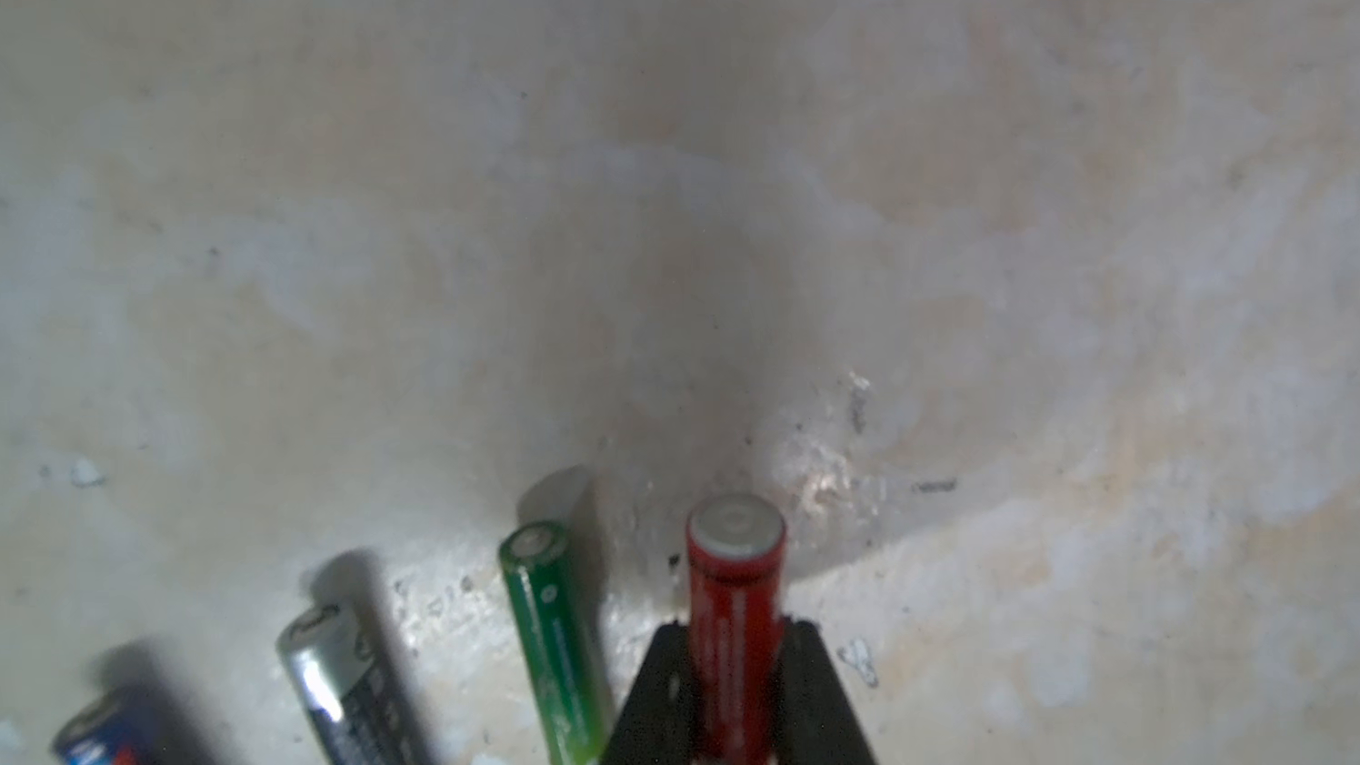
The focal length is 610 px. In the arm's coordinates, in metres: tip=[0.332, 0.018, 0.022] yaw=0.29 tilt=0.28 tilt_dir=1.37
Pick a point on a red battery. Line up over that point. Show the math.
Red battery: pixel (734, 682)
Where the gripper would land: (737, 666)
Error right in the picture ≈ -0.003 m
Error up in the picture ≈ 0.008 m (measured in the arm's xy plane; from this camera angle, the point appears below the landing spot)
Picture right, in the arm's axes = (cos(yaw), sin(yaw)) = (cos(0.29), sin(0.29)) = (0.958, 0.286)
Picture up, in the arm's axes = (-sin(yaw), cos(yaw)) = (-0.286, 0.958)
Move = error right * picture right + error up * picture up = -0.003 * (0.958, 0.286) + 0.008 * (-0.286, 0.958) = (-0.005, 0.007) m
Target = tip + move = (0.332, 0.018) + (-0.005, 0.007) = (0.327, 0.025) m
Distance to move = sqrt((-0.005)^2 + 0.007^2) = 0.009 m
Lined up before the move (within 0.02 m)? 0.009 < 0.02, so yes
